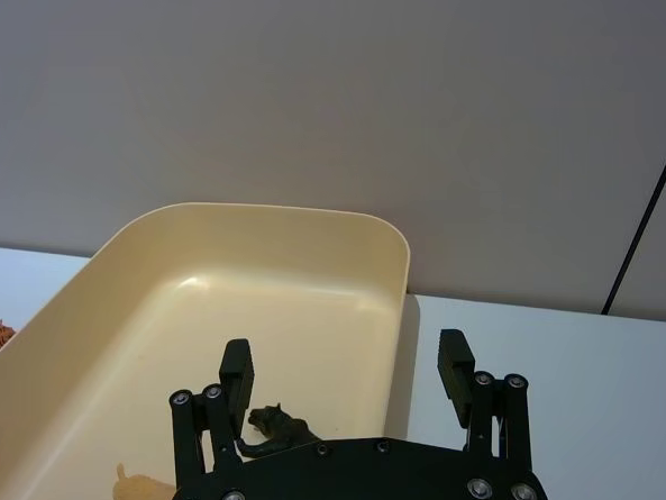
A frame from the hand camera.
**Question:** How far is pixel (412, 399) from me, looking through this camera? (Unit: centimeters)
**Answer:** 31.7 centimeters

**Question:** whether pixel (553, 106) is farther from the viewer than pixel (66, 458)
**Answer:** no

**Question:** Find the distance between pixel (562, 434) and the camera. (Unit: centimeters)
**Answer:** 29.0 centimeters

